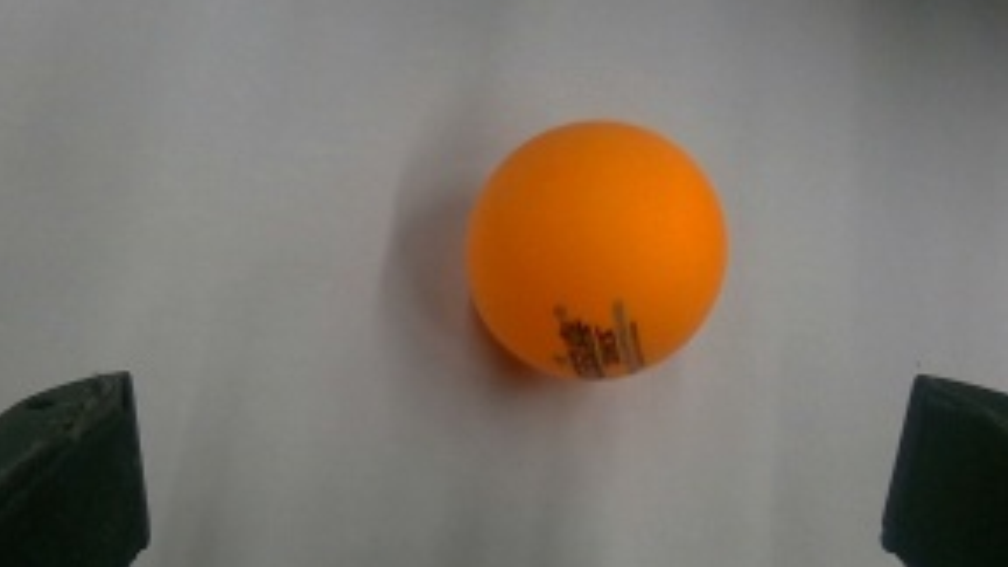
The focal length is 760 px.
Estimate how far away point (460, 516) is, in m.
0.129
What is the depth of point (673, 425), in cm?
14.3
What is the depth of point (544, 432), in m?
0.136
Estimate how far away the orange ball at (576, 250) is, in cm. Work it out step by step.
Actual size ≈ 3.7 cm
Endpoints: (467, 250), (726, 250)
Size in the image = 726 - 467 = 259 px
Distance = focal length · actual size / size in the image = 760 · 3.7 / 259 = 10.9 cm
